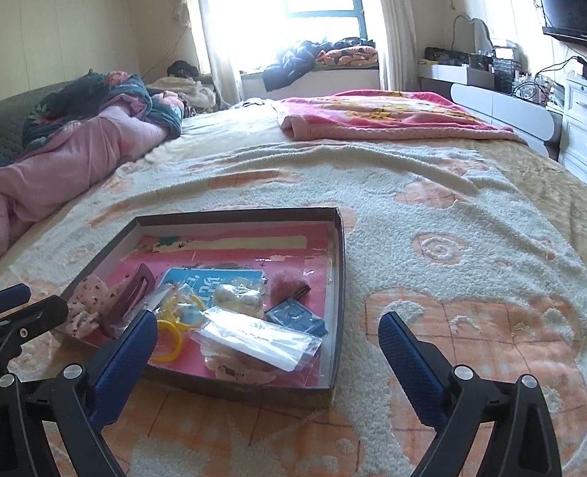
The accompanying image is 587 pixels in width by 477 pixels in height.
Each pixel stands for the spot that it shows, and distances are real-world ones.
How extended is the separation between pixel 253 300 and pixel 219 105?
7.951ft

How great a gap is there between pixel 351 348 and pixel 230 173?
17.49 inches

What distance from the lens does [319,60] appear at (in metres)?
2.303

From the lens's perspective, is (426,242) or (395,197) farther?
(395,197)

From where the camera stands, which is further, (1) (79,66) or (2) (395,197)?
(1) (79,66)

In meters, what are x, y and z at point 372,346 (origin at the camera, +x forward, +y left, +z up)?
(0.203, -0.065, -0.086)

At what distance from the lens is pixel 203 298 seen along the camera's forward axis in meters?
0.263

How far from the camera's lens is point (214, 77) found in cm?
212.6

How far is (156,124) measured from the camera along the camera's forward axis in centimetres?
98.8

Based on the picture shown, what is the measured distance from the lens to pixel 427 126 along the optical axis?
0.655 metres

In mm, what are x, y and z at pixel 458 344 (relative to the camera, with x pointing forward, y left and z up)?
(184, -139, -87)

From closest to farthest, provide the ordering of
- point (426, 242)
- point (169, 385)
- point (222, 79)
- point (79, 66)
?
point (169, 385)
point (426, 242)
point (79, 66)
point (222, 79)

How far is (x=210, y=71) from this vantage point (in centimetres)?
213.5

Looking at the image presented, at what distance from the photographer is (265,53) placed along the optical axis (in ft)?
7.939

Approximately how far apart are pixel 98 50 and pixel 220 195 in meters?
2.478

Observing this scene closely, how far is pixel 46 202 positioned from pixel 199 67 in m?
2.297

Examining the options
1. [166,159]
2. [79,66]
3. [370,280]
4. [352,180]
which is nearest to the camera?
[370,280]

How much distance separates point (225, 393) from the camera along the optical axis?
0.163 metres

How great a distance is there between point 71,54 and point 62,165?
175.4 centimetres

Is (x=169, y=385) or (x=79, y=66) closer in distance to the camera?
(x=169, y=385)

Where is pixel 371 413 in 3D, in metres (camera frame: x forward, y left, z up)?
(0.155, -0.056, -0.120)

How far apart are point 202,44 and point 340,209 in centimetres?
257.5

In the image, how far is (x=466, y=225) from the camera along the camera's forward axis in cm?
30.9
